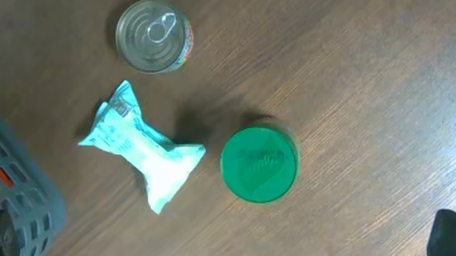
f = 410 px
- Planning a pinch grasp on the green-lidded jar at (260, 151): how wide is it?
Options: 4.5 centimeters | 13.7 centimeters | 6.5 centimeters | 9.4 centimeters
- 6.5 centimeters
